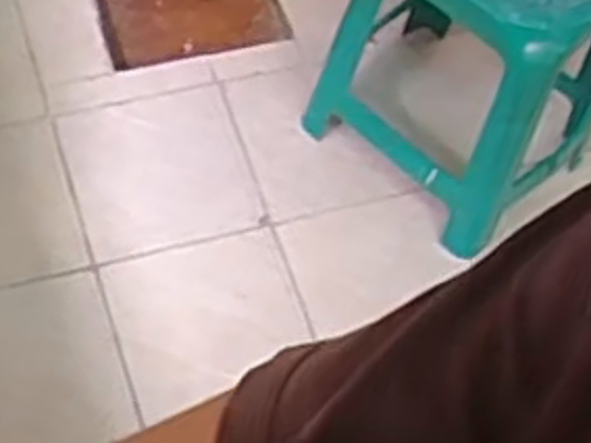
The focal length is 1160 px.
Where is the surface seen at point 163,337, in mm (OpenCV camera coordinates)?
(-206, 181, 1797)

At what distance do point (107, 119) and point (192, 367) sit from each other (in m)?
0.487

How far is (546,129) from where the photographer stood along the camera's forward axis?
2142mm

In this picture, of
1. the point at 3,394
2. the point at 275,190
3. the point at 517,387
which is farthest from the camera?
the point at 275,190

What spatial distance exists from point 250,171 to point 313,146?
11.7 centimetres

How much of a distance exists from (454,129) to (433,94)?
0.227 ft

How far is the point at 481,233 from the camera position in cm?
196.0

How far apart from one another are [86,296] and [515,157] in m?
0.718

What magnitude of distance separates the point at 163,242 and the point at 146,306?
0.121m

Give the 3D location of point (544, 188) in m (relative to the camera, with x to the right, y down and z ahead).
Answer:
(0.408, -0.053, 1.954)

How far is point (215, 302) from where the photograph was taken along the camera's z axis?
1821 millimetres

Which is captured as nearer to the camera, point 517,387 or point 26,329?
point 517,387

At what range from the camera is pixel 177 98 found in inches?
80.14

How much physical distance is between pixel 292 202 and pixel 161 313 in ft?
0.988

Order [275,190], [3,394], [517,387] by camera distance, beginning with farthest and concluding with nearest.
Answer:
[275,190]
[3,394]
[517,387]

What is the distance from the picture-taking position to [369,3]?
1739 millimetres

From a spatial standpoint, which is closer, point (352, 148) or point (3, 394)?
point (3, 394)

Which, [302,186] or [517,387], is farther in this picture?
[302,186]

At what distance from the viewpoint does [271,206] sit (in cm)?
194.0

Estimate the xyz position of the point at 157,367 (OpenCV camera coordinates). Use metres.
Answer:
(-0.214, 0.225, 1.778)

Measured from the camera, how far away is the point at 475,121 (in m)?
2.014

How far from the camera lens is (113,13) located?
2114 millimetres

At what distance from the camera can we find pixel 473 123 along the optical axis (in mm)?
2009
